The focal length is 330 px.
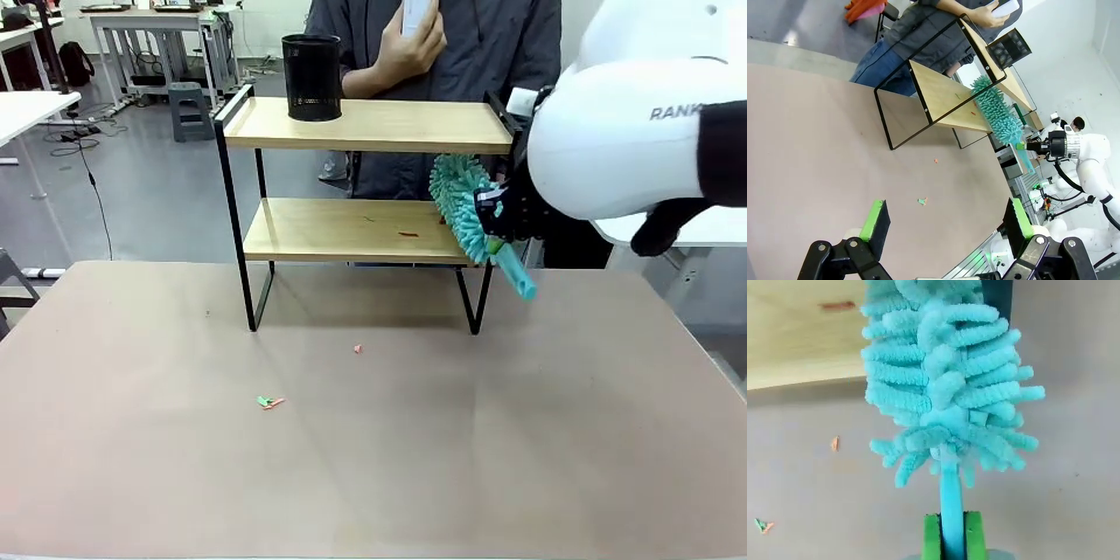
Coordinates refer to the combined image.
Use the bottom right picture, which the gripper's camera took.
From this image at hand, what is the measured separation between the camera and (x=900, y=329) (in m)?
0.122

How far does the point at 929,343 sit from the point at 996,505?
0.981 feet

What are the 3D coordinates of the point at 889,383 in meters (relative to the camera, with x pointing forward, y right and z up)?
(0.127, -0.017, 0.014)

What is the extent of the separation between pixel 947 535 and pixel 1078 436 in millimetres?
293

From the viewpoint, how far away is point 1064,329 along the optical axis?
1.243 ft

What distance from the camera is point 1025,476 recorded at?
0.373 m

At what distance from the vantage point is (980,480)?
1.253ft

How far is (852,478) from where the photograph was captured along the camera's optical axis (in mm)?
413

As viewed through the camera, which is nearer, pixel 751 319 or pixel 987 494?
pixel 751 319

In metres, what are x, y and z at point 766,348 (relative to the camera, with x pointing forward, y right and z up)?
(0.271, -0.152, 0.066)

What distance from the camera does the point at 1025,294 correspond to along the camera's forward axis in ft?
1.285

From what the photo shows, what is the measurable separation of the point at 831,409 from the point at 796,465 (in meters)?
0.095

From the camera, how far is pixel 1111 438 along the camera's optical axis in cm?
35.7

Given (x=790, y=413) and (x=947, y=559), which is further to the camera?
(x=790, y=413)

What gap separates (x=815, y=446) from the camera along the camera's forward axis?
0.427 metres

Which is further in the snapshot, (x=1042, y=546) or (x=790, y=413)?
(x=790, y=413)

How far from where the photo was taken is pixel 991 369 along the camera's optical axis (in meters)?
0.120

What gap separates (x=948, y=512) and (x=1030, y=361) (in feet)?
0.981

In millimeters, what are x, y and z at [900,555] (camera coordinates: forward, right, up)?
(393, -42, -170)

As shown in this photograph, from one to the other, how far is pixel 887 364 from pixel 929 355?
1.8 cm

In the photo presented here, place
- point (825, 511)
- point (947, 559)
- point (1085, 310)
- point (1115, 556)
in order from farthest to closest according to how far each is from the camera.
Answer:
point (825, 511)
point (1085, 310)
point (1115, 556)
point (947, 559)

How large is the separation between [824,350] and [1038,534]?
1.009 feet

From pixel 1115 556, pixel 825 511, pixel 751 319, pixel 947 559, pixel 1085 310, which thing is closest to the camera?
pixel 947 559
